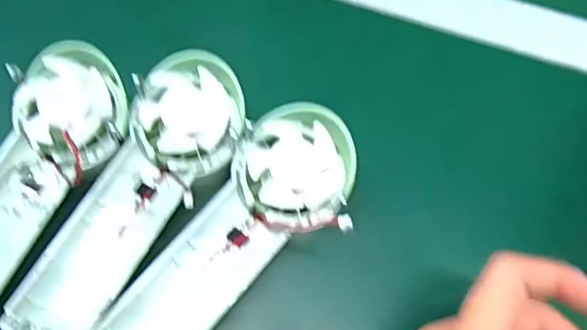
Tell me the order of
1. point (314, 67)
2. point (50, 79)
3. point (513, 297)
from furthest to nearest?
point (314, 67)
point (50, 79)
point (513, 297)

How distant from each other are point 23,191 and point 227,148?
116 mm

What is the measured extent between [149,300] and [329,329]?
0.11 metres

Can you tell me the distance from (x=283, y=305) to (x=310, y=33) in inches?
6.92

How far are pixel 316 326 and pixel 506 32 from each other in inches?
9.55

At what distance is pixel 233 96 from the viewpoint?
0.29m

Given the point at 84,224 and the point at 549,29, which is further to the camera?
the point at 549,29

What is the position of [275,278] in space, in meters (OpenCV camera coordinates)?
(-0.011, 0.067, 0.310)

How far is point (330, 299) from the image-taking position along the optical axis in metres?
0.32

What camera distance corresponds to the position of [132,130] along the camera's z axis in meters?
0.29

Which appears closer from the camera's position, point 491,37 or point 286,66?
point 286,66

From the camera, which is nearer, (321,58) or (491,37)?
(321,58)

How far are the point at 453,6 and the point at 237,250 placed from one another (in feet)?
0.78

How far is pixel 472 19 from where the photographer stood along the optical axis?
0.39 m

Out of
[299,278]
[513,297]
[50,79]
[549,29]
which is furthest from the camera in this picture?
[549,29]

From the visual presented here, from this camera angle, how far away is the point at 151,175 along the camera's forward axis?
11.51 inches

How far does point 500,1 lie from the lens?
394 millimetres

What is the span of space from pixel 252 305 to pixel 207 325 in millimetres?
47

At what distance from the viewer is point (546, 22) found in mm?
390

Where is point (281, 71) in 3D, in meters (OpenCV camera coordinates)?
(-0.008, -0.060, 0.344)

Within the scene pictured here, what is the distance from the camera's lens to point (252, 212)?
0.955ft

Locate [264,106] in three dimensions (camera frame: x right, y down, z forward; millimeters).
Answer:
(-19, -37, 335)

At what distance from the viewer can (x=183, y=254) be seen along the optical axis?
27.4 cm
